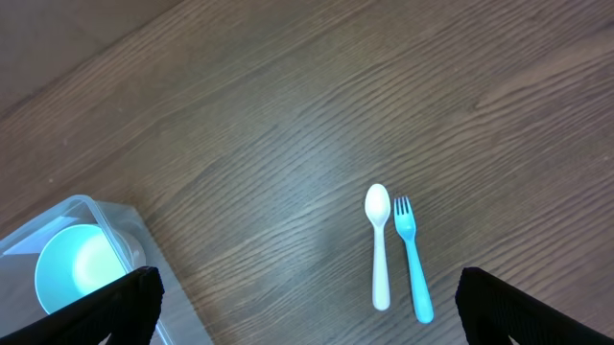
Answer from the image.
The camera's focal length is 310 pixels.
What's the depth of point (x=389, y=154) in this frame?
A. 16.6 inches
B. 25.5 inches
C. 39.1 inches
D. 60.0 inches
A.
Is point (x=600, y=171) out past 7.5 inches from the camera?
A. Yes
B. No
A.
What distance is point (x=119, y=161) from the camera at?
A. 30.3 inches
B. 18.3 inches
B.
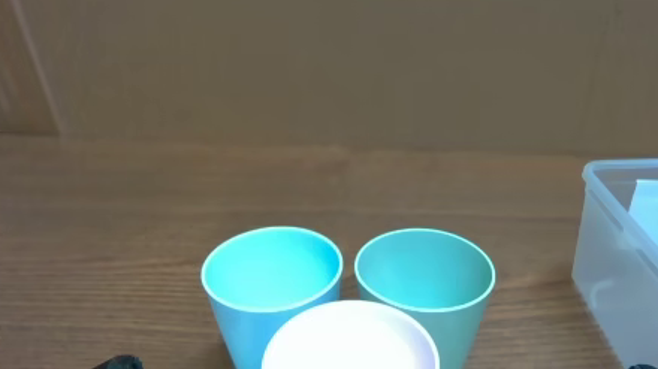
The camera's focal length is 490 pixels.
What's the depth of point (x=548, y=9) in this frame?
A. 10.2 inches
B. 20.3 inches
B.
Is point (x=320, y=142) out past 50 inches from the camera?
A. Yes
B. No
B.
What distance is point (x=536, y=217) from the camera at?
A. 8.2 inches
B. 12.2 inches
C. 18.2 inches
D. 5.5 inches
C.
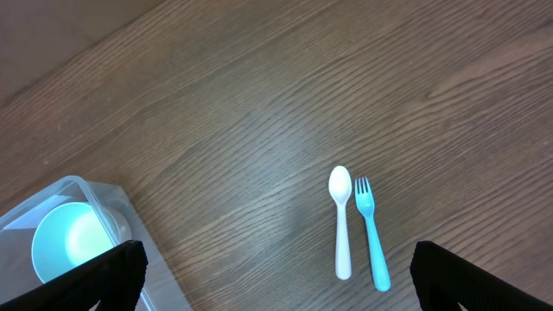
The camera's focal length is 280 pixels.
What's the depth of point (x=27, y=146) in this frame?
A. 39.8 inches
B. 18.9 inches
B.
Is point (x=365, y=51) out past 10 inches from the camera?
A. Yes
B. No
A.
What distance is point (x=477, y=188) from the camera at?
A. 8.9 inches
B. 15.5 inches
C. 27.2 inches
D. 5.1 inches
B.
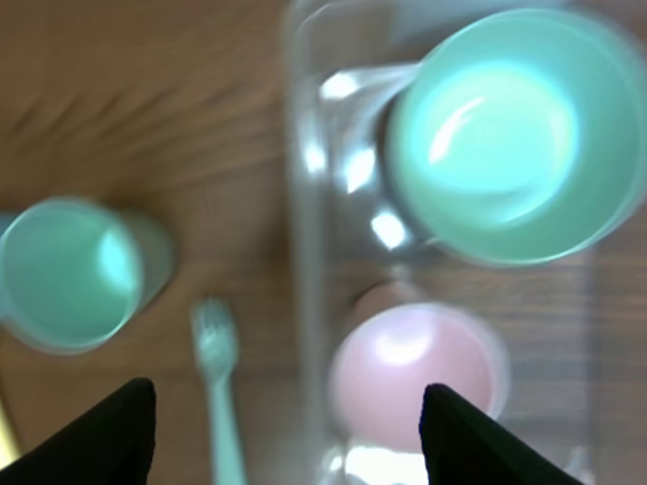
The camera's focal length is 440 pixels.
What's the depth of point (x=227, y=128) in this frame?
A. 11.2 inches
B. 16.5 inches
A.
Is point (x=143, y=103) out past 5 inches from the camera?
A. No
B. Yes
B.
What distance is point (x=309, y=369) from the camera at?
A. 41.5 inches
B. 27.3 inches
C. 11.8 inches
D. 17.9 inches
C.
